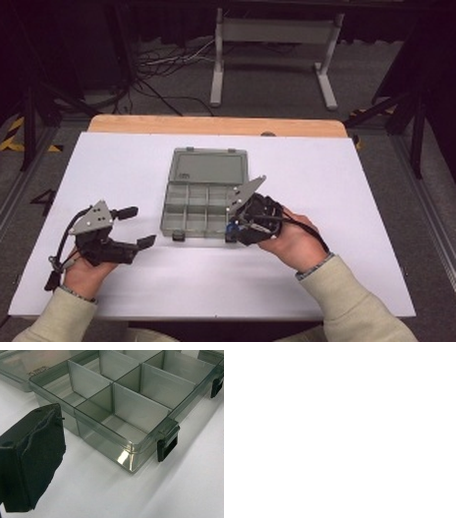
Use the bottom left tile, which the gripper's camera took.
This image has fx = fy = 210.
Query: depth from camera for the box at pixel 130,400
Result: ~7.8in.
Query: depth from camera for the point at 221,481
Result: ~6.8in.
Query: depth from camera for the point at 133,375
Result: ~8.8in.
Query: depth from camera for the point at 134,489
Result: ~6.8in.
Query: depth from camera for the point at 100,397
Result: ~7.8in.
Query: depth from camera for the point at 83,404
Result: ~7.3in.
